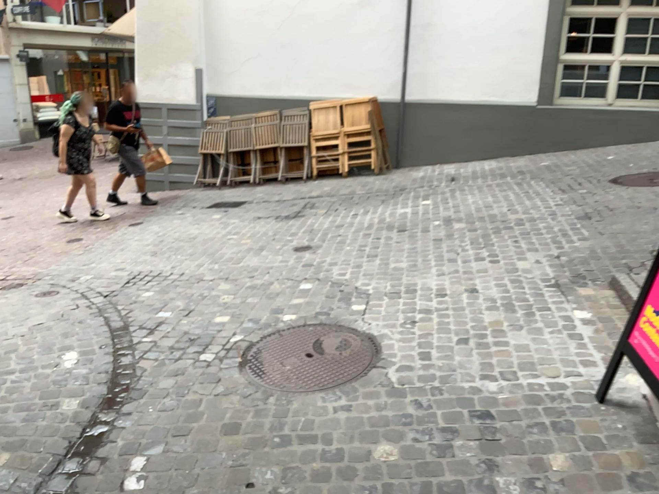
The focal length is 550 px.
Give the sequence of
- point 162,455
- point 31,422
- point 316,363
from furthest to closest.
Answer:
point 316,363 → point 31,422 → point 162,455

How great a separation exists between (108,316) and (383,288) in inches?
70.9

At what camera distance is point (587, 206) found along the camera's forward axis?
4.77 metres

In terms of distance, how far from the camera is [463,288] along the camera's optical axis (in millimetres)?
3529

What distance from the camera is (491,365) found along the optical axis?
2.64 metres

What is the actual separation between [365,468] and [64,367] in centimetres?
171

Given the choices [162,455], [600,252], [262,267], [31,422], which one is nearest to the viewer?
[162,455]

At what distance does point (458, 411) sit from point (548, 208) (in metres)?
3.04

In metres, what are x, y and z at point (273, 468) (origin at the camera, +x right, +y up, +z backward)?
(-0.19, -0.83, -2.09)

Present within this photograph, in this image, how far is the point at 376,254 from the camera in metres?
4.30

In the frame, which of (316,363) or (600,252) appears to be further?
(600,252)

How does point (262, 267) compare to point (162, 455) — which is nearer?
point (162, 455)

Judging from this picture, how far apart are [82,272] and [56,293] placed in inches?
20.1

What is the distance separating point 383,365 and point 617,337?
120 cm

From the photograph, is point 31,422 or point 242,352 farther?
point 242,352

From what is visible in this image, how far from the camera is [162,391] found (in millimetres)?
2680

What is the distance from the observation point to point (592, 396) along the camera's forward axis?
2359 mm

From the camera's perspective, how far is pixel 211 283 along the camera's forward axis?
4.10 m

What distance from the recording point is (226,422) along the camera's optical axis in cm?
239

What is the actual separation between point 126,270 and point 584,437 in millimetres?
3626

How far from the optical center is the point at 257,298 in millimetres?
3723

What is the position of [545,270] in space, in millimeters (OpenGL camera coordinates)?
(1470, -152, -3668)

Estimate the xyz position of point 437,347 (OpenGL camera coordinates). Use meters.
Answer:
(0.59, -0.52, -2.85)
